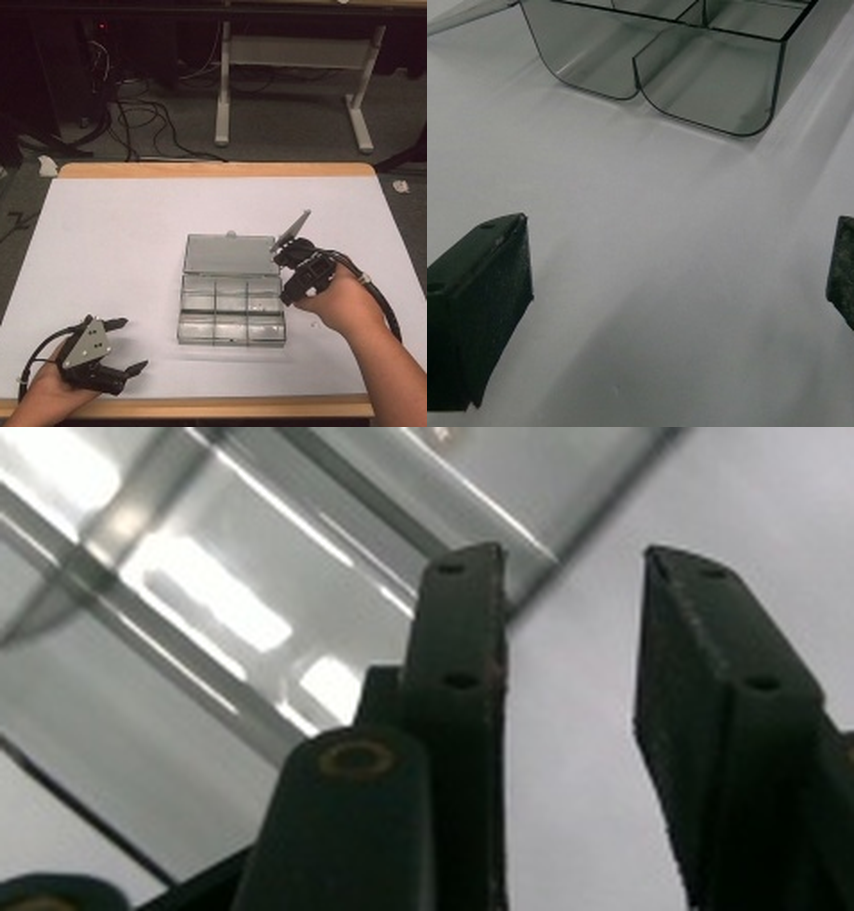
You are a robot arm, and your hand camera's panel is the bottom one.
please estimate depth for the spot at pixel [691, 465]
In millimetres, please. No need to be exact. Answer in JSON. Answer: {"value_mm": 159}
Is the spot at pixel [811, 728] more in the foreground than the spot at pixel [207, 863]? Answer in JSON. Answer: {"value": true}
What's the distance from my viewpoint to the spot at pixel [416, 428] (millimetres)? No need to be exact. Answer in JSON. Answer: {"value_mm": 163}
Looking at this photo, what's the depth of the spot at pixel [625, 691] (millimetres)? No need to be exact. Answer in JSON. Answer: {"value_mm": 170}
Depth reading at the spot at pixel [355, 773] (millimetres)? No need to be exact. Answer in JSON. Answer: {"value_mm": 69}
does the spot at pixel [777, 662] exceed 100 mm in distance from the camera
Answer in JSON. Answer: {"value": false}
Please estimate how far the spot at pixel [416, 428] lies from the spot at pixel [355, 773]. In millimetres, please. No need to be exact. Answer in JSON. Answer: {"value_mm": 107}
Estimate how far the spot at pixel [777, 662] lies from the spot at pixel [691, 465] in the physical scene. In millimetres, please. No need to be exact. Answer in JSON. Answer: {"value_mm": 96}
